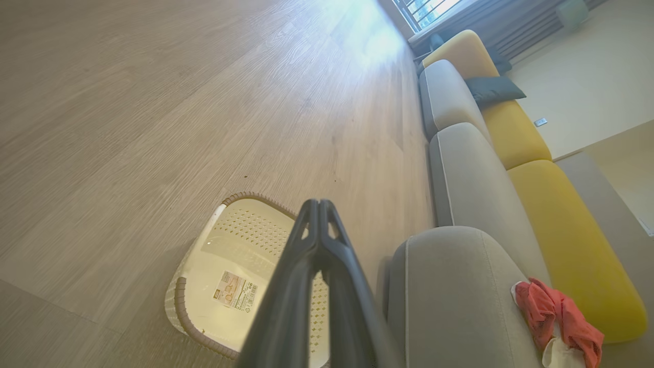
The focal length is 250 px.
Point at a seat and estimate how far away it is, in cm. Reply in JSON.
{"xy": [450, 296], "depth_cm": 61.0}
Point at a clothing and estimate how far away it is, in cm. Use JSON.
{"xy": [554, 317], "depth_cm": 49.9}
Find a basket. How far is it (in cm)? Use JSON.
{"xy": [205, 266], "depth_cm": 46.3}
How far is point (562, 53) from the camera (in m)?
2.804
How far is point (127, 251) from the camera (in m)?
0.400
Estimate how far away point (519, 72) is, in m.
3.098
